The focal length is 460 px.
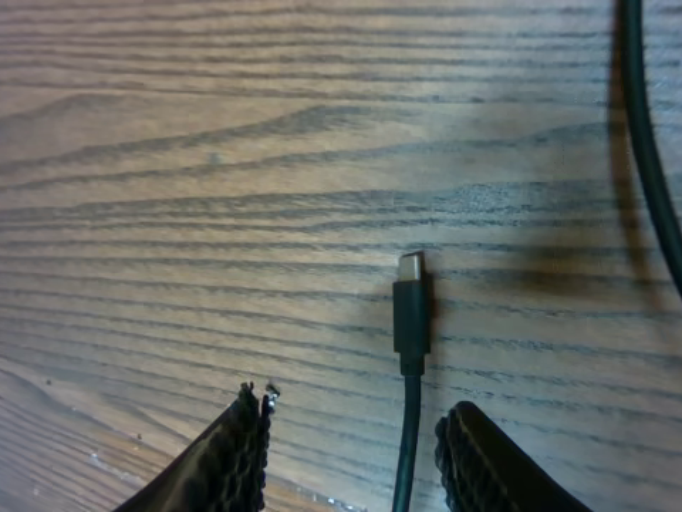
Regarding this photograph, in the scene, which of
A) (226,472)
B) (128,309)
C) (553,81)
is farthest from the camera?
(128,309)

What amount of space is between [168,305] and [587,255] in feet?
0.47

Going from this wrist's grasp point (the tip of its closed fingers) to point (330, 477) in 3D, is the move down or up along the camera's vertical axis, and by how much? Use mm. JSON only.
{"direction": "down", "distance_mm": 41}

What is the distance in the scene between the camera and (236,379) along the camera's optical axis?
0.550ft

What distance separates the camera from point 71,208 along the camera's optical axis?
0.19 m

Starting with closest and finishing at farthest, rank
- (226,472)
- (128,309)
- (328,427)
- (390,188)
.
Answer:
(226,472), (390,188), (328,427), (128,309)

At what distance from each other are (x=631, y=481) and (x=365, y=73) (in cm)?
13.4

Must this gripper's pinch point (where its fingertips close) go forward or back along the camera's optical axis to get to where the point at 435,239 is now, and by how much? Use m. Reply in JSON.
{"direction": "forward", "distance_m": 0.036}

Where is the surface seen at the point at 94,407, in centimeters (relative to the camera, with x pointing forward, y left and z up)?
(20.1, 10.4, -6.4)

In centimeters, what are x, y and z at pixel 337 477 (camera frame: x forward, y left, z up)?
(15.7, 0.1, -7.5)

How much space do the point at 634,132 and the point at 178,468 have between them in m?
0.11

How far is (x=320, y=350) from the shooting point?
152 millimetres

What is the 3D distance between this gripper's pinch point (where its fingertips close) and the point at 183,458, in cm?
3.8

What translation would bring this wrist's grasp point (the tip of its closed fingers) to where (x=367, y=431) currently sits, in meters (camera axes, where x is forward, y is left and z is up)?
(0.055, -0.004, -0.023)

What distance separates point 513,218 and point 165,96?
121 mm

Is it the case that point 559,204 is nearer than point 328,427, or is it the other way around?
point 559,204

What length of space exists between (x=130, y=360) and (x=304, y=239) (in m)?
0.10

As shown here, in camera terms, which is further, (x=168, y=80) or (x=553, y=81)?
(x=168, y=80)

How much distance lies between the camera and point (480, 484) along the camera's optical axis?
0.07 m

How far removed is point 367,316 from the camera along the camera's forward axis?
14.3 cm

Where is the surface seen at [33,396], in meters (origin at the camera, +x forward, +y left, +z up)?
(0.216, 0.139, -0.064)

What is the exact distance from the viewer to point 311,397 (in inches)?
6.15

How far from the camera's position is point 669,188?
106 millimetres

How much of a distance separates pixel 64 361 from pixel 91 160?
89mm

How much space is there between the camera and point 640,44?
100 mm

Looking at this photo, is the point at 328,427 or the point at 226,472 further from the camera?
the point at 328,427

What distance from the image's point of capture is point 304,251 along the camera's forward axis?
5.82 inches
